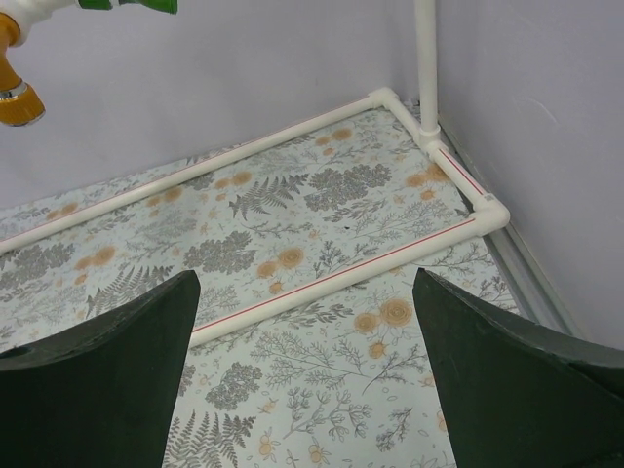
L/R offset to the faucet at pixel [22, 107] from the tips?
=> For the faucet at pixel [22, 107]: 23.0 cm to the left.
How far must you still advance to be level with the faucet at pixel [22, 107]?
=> About 19.7 cm along the axis.
